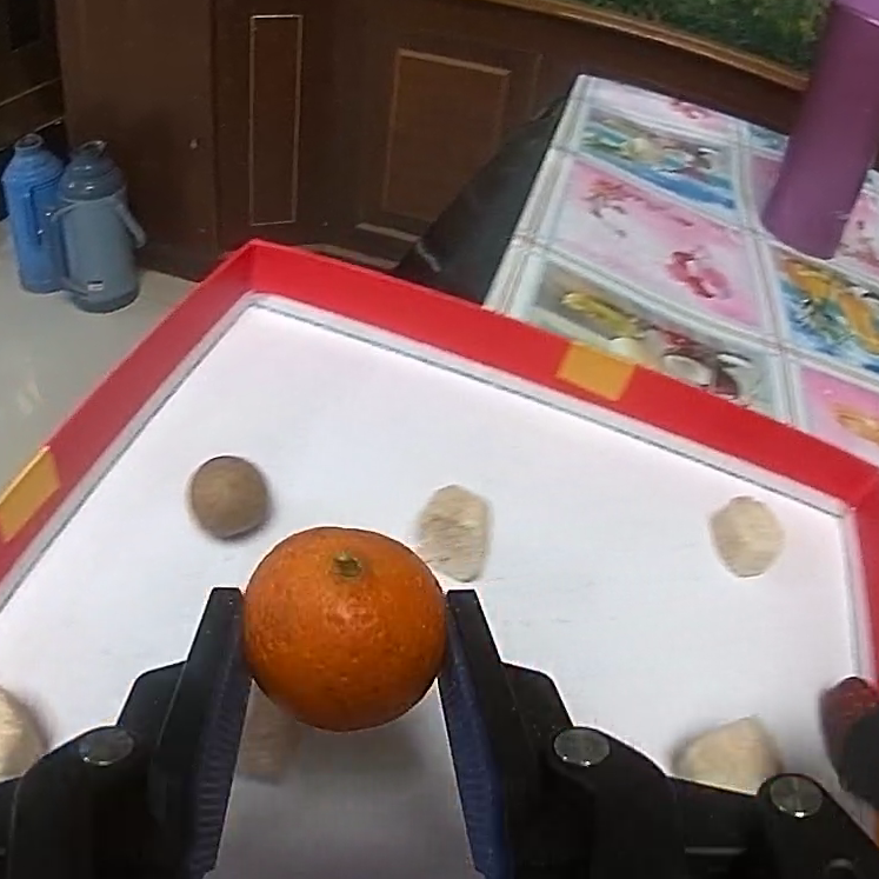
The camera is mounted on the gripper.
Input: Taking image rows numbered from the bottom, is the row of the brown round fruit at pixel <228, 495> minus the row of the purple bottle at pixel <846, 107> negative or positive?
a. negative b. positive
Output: a. negative
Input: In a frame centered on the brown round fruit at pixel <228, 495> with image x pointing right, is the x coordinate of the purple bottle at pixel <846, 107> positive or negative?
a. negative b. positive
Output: b. positive
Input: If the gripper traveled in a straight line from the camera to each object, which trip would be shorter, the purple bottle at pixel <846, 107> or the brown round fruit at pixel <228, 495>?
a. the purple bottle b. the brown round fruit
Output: b. the brown round fruit
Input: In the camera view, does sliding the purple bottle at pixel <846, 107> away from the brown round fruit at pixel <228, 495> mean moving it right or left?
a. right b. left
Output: a. right
